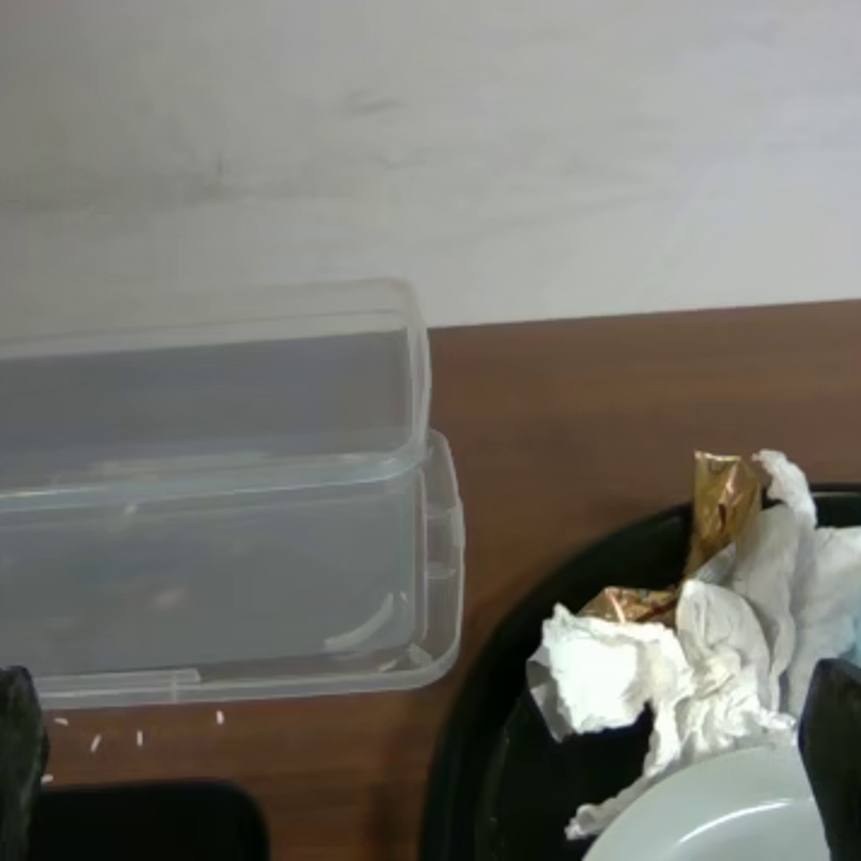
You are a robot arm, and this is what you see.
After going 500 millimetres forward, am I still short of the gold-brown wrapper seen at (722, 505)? No.
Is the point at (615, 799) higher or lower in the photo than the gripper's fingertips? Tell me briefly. In the photo, the point at (615, 799) appears lower than the gripper's fingertips.
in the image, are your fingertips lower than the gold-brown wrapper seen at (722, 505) Yes.
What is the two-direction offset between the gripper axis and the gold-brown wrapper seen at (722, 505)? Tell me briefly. It's 118 millimetres right and 93 millimetres down.
